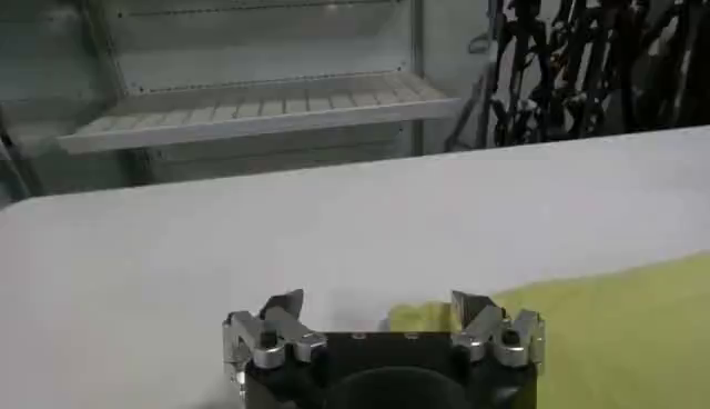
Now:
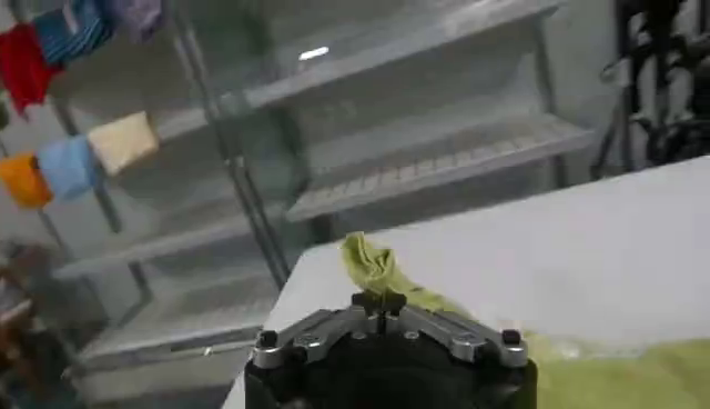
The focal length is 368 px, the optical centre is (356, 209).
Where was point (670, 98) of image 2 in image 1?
[522, 83]
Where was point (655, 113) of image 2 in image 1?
[508, 96]
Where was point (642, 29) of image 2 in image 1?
[511, 6]
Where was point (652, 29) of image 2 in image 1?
[517, 9]
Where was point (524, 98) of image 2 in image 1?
[393, 51]
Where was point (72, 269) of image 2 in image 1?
out of view
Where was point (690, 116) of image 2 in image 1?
[534, 105]
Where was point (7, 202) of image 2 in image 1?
out of view
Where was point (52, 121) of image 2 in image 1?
out of view
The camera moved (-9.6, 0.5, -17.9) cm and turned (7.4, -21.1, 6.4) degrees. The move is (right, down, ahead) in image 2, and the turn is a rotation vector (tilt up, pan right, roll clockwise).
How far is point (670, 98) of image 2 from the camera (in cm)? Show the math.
In image 1: (522, 83)
Lens distortion: small
With the camera's turn undone = (522, 83) rotated by (-7.4, 21.1, -6.4) degrees = (696, 78)
Parallax in x = 696 - 670 = 26 px
Pixels from centre = 696 - 356 = 340 px
Depth = (focal length × move right - pixels from centre × move ahead) / parallax = (368 × (-9.6) - 340 × (-17.9)) / 26 = (-3532.8 - (-6086)) / 26 = 2553.2 / 26 = 98.2 cm
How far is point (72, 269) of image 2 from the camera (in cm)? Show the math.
In image 1: out of view, so can't triangulate
Estimated depth ≈ 131.2 cm
